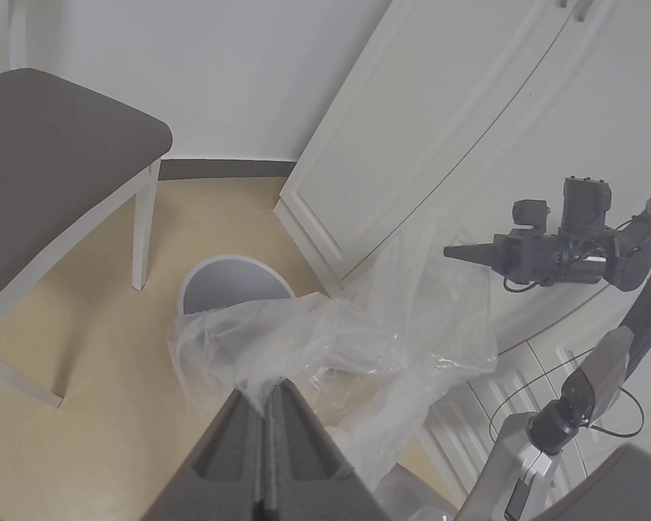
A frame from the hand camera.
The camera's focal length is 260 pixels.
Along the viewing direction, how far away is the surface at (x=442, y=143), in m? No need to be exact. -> 0.57
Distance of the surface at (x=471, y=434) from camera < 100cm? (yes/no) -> yes
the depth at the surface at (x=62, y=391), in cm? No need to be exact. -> 32
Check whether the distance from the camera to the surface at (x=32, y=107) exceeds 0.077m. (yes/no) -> yes
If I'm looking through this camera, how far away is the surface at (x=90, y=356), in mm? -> 394
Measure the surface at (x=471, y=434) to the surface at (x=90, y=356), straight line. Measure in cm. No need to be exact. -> 96
